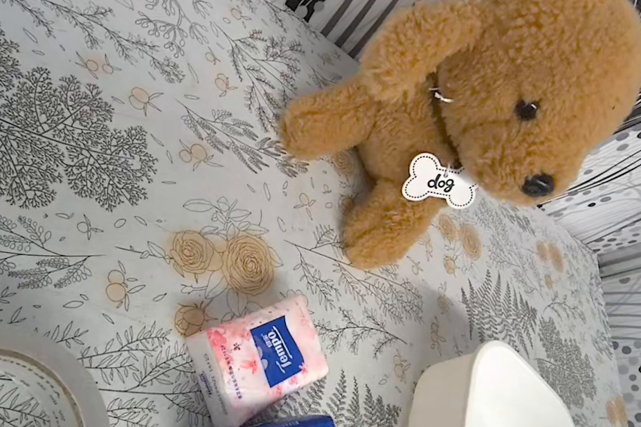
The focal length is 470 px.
- true length of the pink packet: 7 cm
